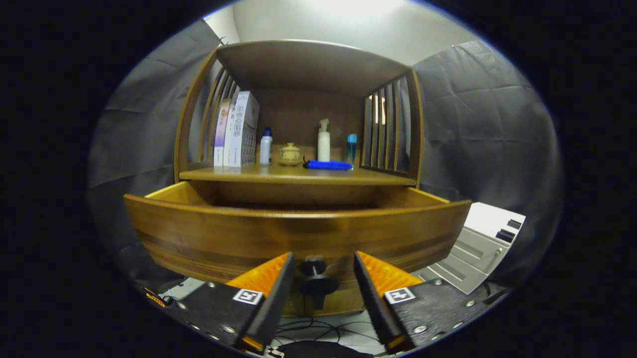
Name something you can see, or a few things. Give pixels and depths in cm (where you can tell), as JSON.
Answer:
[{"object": "small round jar", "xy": [289, 154], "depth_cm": 48.3}, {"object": "wooden drawer", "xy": [278, 234], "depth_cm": 13.3}, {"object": "dark round knob", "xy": [315, 279]}, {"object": "blue cap", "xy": [267, 132], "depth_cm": 45.7}, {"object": "grey panel", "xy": [473, 255]}, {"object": "teal bottle", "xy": [351, 147], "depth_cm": 54.7}]

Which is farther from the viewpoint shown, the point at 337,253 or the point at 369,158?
the point at 369,158

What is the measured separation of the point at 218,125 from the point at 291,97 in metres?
0.320

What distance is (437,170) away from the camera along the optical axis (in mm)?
892

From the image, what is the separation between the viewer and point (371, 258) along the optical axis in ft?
0.416

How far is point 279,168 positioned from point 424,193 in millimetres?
347

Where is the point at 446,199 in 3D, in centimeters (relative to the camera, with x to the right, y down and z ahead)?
(79.1, 9.9, 81.8)

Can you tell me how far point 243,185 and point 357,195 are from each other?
31.9cm

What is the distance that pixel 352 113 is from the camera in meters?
0.609

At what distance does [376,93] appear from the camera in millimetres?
502

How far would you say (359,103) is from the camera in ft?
1.986

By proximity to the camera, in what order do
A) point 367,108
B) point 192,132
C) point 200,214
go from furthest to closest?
point 192,132 → point 367,108 → point 200,214

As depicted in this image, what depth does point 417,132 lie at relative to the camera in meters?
0.311

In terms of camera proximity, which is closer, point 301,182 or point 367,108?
point 301,182

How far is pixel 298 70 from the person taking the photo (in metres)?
0.388

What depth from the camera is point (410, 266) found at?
0.183 metres

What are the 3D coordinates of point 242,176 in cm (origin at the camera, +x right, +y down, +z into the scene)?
(-14.5, -1.9, 26.9)

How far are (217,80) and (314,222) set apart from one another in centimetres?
48.7
